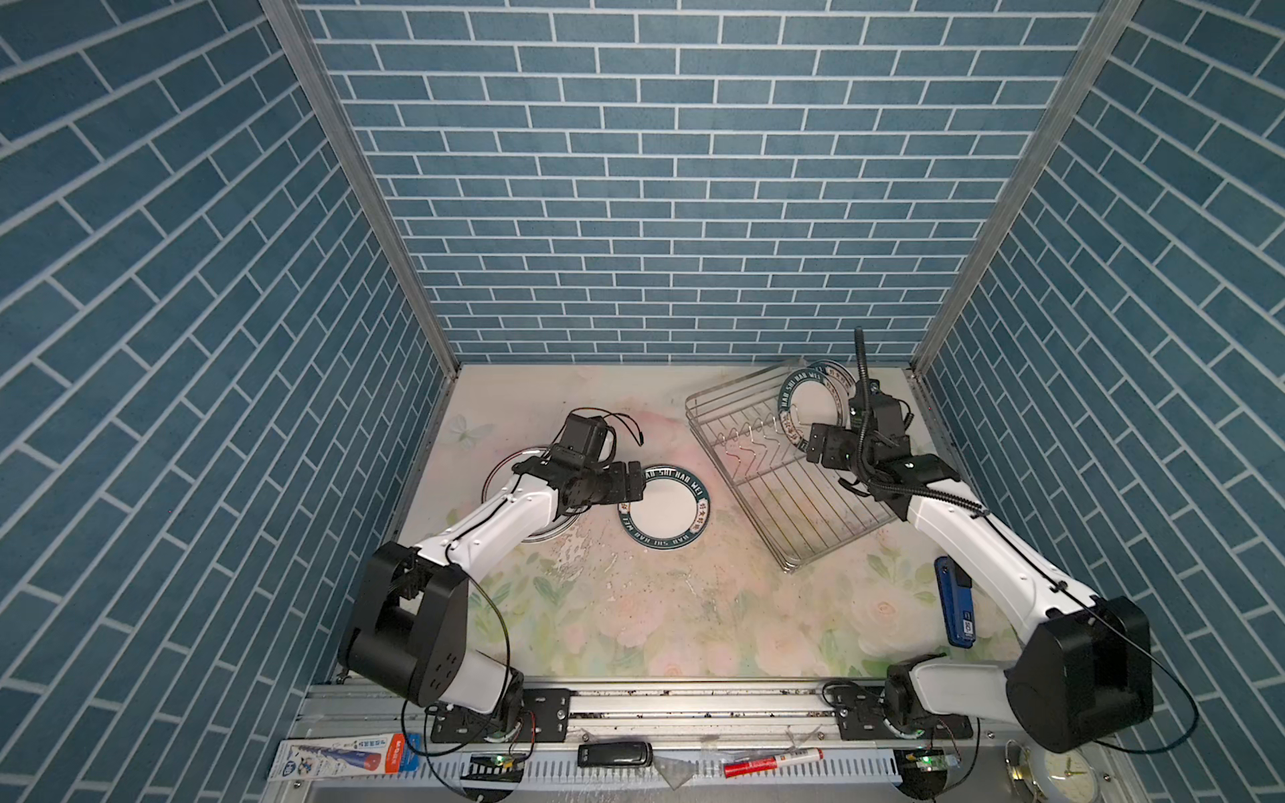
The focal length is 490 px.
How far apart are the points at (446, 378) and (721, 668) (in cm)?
94.9
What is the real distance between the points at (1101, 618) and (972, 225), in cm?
80.9
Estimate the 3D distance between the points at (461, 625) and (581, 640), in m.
0.411
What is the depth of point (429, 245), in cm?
101.0
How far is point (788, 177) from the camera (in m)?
0.912
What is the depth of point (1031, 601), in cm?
44.5
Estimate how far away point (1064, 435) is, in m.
0.825
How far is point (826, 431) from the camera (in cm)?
78.0
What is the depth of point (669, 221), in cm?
97.3
